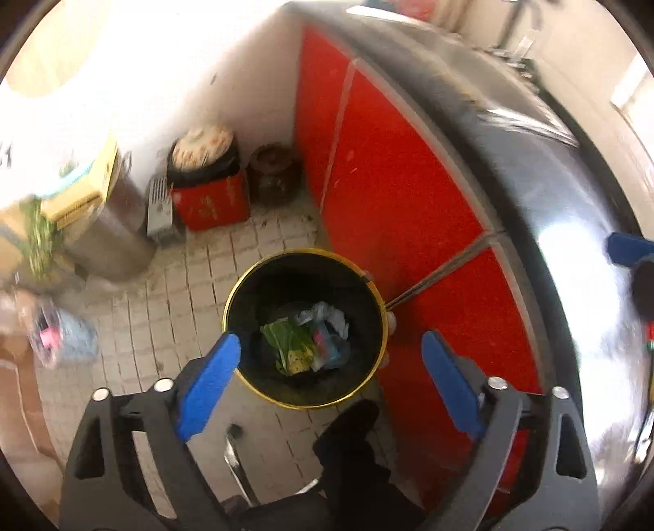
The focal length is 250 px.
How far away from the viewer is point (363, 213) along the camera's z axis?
0.510 meters

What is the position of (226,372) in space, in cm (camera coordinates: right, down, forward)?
(-4.2, 4.5, 9.1)

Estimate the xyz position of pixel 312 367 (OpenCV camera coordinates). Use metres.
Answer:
(-0.032, 0.225, 0.518)

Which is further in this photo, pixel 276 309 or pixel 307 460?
pixel 307 460

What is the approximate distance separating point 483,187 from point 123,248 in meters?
0.975

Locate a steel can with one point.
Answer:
(110,233)

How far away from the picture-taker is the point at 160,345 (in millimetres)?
719

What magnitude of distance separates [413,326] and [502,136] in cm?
34.2

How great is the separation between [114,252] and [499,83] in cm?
112.4

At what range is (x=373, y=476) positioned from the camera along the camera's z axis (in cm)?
38.0

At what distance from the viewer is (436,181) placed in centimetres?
27.0

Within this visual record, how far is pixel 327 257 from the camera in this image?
1.282ft

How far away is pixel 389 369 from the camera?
1.929 ft

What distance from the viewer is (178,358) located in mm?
716

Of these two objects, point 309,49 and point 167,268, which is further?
point 167,268

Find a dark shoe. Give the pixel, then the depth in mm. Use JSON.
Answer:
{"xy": [352, 425], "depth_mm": 635}

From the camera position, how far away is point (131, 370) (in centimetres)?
65.7

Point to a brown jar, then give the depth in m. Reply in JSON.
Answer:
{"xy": [272, 176], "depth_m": 0.818}

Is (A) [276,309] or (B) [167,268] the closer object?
(A) [276,309]

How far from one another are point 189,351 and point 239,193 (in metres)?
0.571
